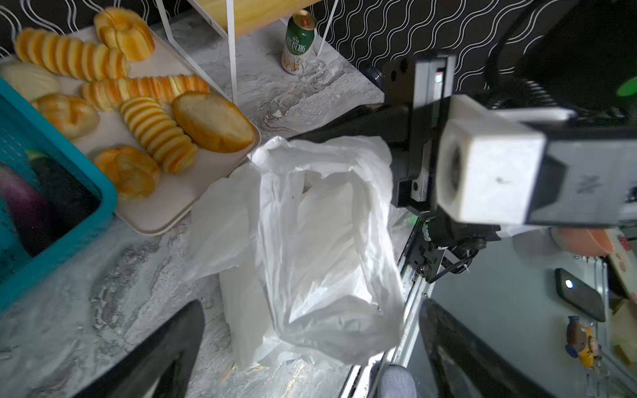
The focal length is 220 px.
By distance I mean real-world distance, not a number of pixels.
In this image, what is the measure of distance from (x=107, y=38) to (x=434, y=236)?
28.78 inches

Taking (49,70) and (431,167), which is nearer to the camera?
(431,167)

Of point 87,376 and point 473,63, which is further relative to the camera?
point 473,63

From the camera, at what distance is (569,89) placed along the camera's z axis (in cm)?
13.0

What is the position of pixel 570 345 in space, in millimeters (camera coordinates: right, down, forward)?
(601, 347, 521)

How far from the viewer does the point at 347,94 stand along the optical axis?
59.7 centimetres

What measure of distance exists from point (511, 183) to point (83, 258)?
18.82 inches

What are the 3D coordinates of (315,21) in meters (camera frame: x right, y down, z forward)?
(0.005, -0.331, 0.479)

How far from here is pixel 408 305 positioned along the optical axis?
1.464ft

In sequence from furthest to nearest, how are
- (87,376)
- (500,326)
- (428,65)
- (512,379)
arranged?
(500,326), (87,376), (428,65), (512,379)

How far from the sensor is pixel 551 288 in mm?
572

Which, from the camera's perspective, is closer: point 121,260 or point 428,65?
point 428,65

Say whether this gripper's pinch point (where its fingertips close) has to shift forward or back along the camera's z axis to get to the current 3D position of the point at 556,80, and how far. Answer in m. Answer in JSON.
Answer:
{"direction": "forward", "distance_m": 0.039}

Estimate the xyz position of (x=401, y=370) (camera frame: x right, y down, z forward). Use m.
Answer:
(0.147, 0.287, 0.369)

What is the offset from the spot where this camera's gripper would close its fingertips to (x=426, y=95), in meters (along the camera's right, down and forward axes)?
(0.069, -0.102, 0.039)

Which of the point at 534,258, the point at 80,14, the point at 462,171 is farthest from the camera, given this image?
the point at 534,258

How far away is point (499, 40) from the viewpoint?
462mm

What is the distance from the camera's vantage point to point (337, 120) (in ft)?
0.589

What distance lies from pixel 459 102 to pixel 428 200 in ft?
0.204

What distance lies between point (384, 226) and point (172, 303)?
14.56 inches

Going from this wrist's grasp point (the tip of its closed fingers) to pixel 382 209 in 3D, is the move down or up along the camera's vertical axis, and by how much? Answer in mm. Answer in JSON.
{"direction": "up", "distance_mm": 41}

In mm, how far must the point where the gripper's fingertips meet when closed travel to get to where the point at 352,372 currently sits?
380

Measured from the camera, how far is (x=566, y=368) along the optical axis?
501 millimetres

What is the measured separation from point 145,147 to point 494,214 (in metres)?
0.462

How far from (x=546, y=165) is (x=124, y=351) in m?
0.455

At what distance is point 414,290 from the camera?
18.08 inches

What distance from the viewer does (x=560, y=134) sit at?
6.5 cm
